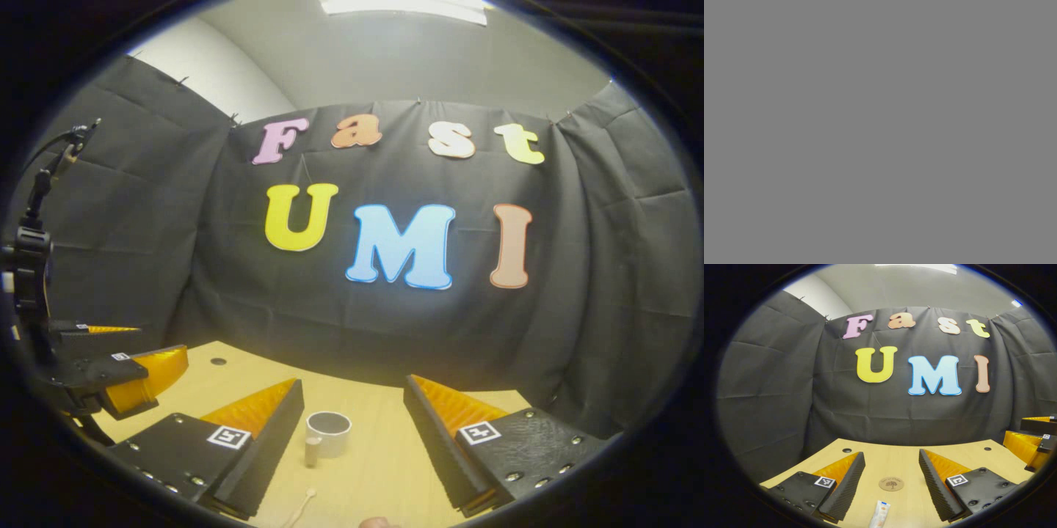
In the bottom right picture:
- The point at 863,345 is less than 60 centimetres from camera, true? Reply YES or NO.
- NO
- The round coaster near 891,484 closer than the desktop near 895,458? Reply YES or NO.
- YES
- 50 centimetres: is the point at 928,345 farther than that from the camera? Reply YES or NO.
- YES
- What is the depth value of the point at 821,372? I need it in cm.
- That's 103.9 centimetres.
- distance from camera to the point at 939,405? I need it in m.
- Roughly 0.817 metres from the viewpoint.
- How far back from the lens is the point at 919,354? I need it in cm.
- I'd estimate 88.4 centimetres.
